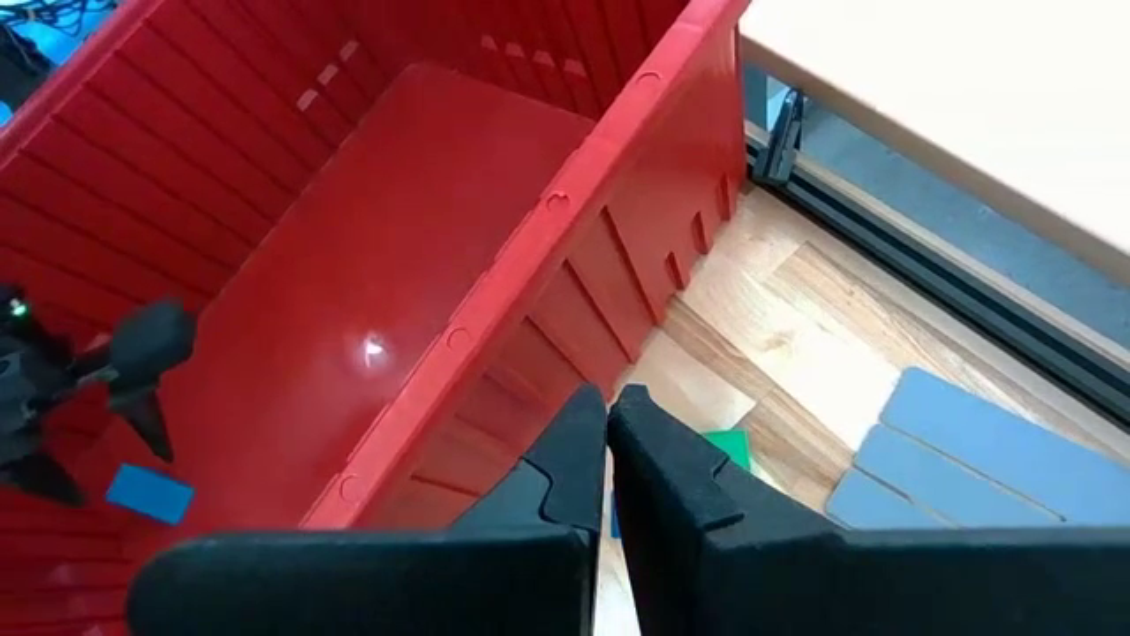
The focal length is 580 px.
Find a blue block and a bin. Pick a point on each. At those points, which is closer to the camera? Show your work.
Blue block: at (154, 495), depth ≈ 46.6 cm
Bin: at (417, 182), depth ≈ 53.0 cm
Depths: 46.6 < 53.0
Closer to the camera: blue block
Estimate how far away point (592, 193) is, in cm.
21.7
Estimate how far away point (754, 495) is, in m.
0.066
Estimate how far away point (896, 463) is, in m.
0.334
